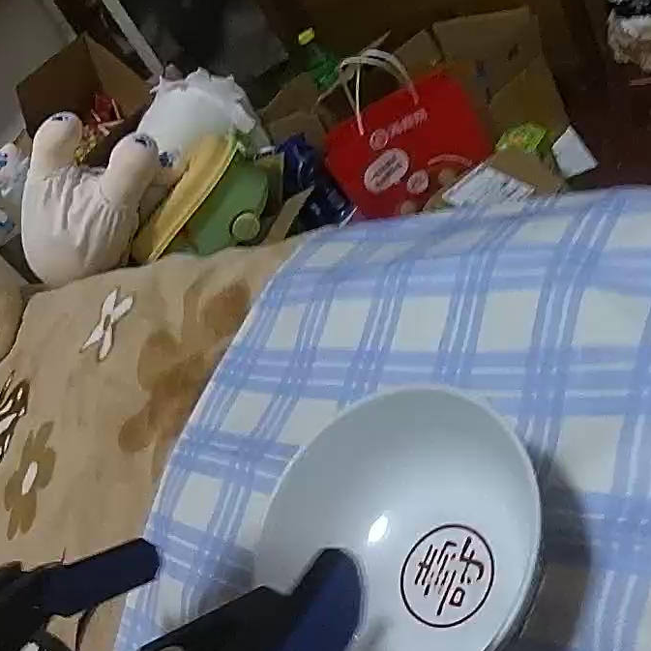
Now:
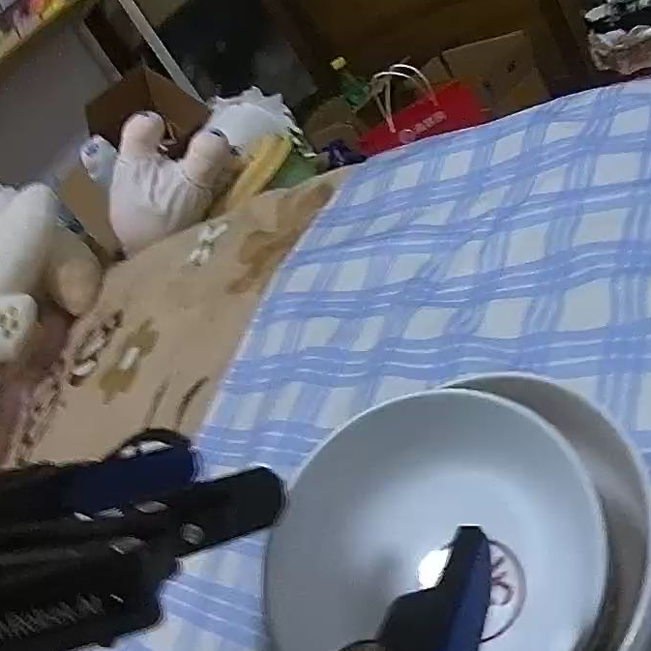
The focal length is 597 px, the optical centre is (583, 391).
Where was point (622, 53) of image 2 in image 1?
[647, 46]
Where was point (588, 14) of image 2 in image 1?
out of view
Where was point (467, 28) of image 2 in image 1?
out of view
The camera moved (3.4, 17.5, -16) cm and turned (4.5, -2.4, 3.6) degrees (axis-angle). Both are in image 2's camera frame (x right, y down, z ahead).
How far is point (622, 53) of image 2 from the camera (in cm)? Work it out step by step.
Match in image 1: (647, 46)
Lens distortion: too large to triangulate
Depth ~ 111.0 cm
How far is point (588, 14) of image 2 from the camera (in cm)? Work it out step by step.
Match in image 1: out of view, so can't triangulate
Depth ~ 117.0 cm
